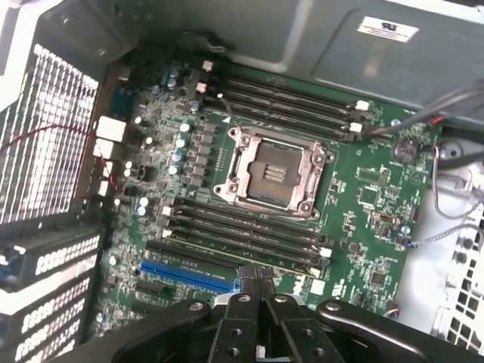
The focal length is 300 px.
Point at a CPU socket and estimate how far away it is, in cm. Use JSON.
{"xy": [276, 168], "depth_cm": 28.1}
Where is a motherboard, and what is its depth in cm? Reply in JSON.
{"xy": [252, 169], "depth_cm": 28.0}
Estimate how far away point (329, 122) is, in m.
0.276
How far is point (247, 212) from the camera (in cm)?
28.3
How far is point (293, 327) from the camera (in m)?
0.087
